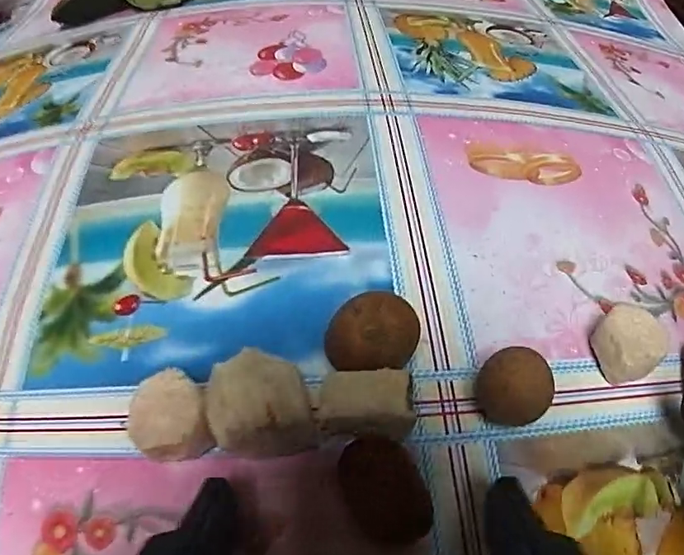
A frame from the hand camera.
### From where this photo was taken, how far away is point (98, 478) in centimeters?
11.7 cm.

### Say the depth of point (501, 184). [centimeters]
19.3 cm.

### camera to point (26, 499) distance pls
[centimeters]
11.1 cm.

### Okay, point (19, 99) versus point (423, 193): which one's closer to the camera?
Point (423, 193).

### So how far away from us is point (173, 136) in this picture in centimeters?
20.8 cm.

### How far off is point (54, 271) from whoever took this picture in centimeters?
16.1 cm.

